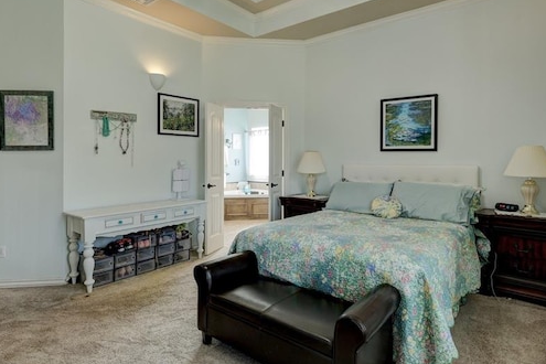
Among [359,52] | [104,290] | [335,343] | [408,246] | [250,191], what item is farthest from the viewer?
[250,191]

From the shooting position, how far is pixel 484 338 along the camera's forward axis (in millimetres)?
2544

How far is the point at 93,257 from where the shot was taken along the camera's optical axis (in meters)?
3.49

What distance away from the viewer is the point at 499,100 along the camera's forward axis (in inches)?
139

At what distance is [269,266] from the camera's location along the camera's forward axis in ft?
8.65

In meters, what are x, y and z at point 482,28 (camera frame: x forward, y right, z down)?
(3.57, 2.24, -1.64)

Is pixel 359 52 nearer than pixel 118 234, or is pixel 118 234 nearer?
pixel 118 234

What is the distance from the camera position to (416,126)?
4072 millimetres

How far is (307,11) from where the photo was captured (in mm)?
4232

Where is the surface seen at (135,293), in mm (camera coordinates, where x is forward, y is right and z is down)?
(3404, -1318, 1064)

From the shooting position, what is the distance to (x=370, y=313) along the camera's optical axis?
68.0 inches

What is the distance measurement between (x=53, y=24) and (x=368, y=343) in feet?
13.1

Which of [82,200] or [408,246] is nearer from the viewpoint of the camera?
[408,246]

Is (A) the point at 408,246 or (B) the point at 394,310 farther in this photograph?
(A) the point at 408,246

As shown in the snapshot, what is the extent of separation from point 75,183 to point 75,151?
0.34 m

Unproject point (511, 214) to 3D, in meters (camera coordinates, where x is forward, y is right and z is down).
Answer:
(3.13, 2.16, 0.29)

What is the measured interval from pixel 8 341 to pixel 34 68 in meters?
2.50

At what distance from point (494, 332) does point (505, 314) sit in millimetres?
381

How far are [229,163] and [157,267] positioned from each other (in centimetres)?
455

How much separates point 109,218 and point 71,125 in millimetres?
1083

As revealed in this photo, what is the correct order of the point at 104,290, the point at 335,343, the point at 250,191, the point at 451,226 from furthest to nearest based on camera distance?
the point at 250,191 > the point at 104,290 > the point at 451,226 > the point at 335,343

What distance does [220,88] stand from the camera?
4.98m

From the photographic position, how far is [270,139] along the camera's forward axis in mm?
4922
